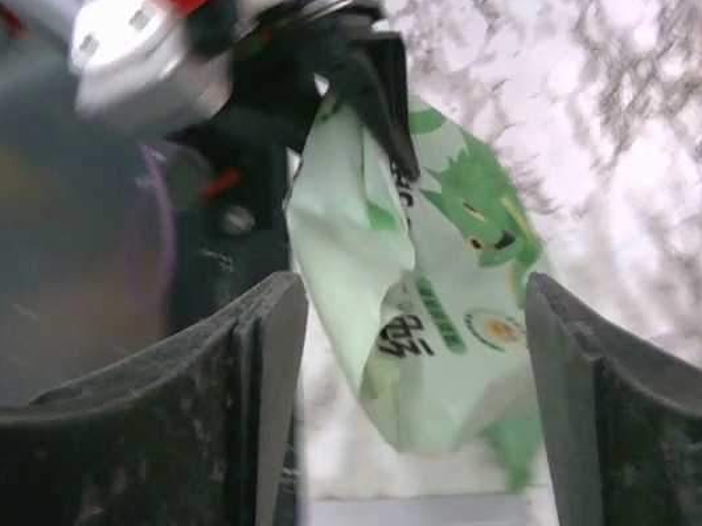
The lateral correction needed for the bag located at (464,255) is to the right.
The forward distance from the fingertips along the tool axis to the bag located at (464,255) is ten centimetres.
